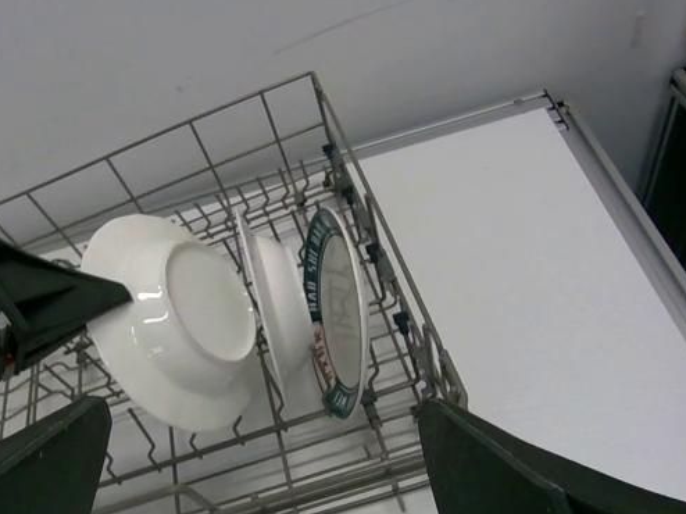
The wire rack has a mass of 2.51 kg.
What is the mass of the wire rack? 2.51 kg
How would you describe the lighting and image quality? The lighting is soft and somewhat dim, and the picture is slightly soft but clear enough to make out the objects.
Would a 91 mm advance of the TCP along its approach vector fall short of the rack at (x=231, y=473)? yes
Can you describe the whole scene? White dishes stand in a metal wire rack, and one of them has a dark green band with lettering around its rim. Black gripper parts reach in from the left and the bottom of the view. A plain white surface lies to the right of the rack, with a pale wall behind.
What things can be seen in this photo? A metal wire rack, some white dishes, black gripper parts, a white surface and a pale wall are in view.
